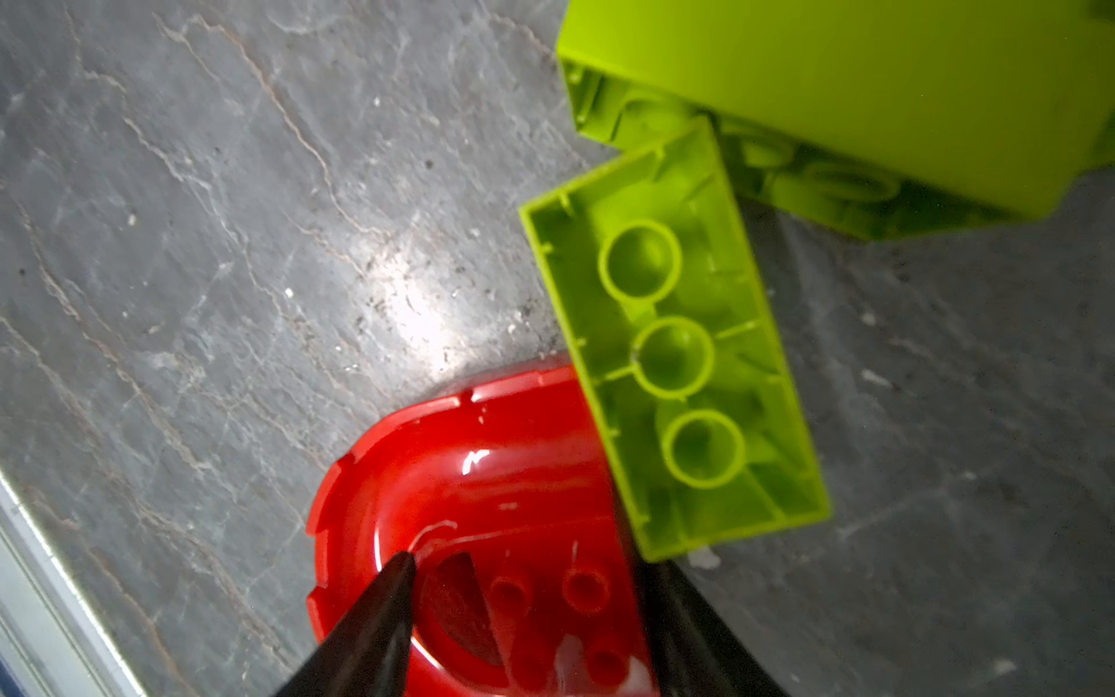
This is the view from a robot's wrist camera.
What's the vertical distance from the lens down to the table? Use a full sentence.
The lens's height over the table is 90 mm.
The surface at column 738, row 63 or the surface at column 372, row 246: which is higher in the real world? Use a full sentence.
Of the surface at column 738, row 63 and the surface at column 372, row 246, the surface at column 738, row 63 is higher.
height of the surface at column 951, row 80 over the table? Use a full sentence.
Measured up from the table, the surface at column 951, row 80 is at 32 mm.
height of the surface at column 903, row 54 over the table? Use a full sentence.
The surface at column 903, row 54 is 32 mm above the table.
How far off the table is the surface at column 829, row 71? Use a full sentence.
Measured up from the table, the surface at column 829, row 71 is at 31 mm.
